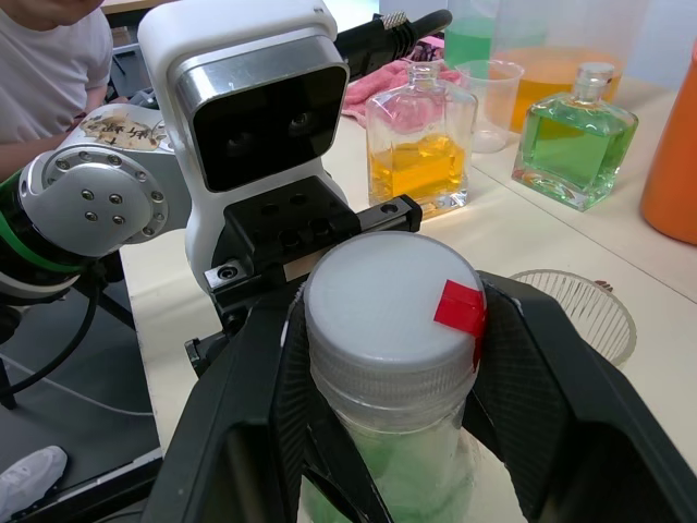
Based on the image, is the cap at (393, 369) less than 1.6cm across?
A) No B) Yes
A
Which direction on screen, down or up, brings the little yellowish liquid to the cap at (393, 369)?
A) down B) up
A
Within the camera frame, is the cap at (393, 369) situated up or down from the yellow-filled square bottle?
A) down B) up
A
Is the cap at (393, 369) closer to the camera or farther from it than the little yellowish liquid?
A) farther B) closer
B
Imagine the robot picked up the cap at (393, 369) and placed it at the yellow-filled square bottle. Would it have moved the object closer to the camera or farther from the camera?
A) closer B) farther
B
